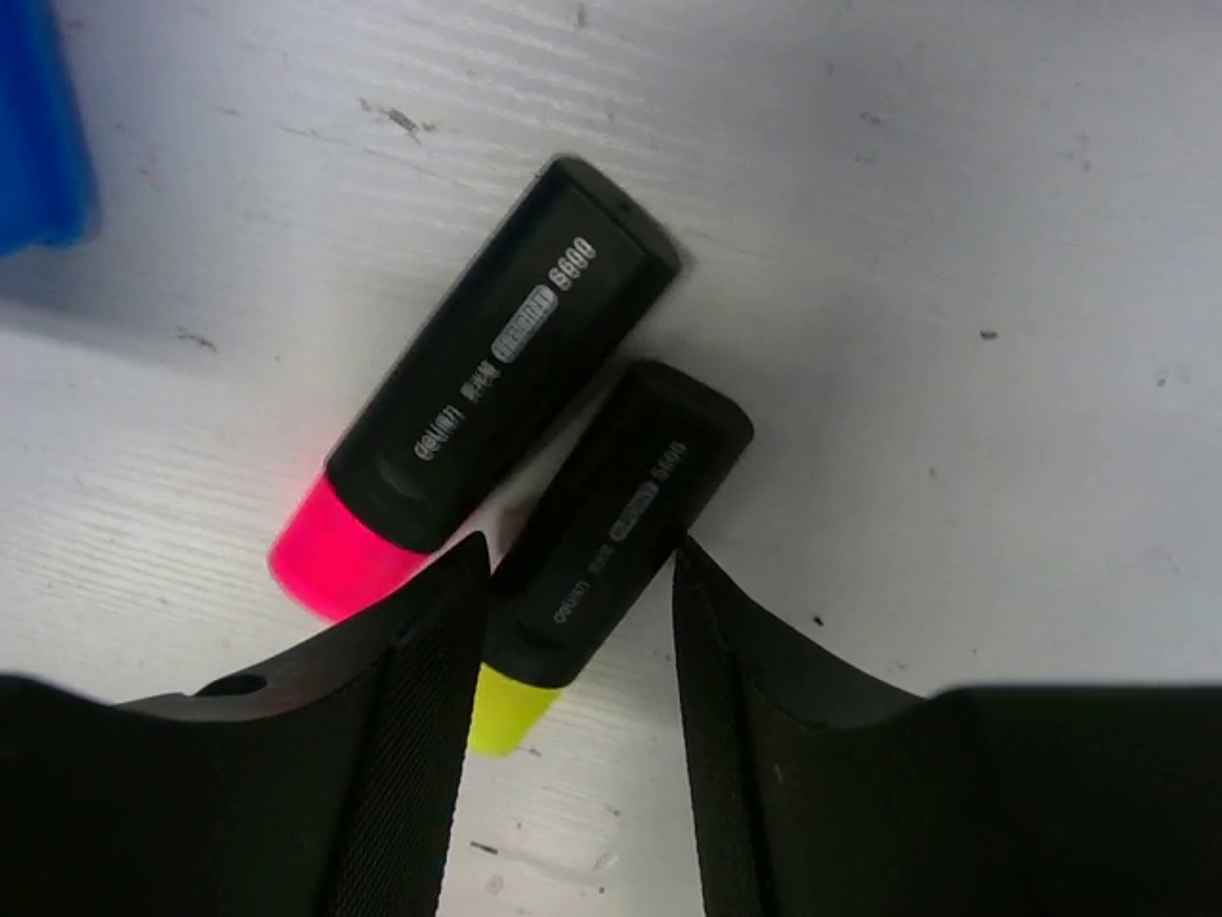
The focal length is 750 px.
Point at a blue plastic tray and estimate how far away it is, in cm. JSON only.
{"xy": [48, 199], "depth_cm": 11.8}
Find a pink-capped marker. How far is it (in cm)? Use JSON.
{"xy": [579, 262], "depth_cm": 10.8}
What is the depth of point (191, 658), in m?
0.202
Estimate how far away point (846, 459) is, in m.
0.130
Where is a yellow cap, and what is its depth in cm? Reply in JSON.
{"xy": [510, 705], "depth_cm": 15.4}
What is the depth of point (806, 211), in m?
0.107
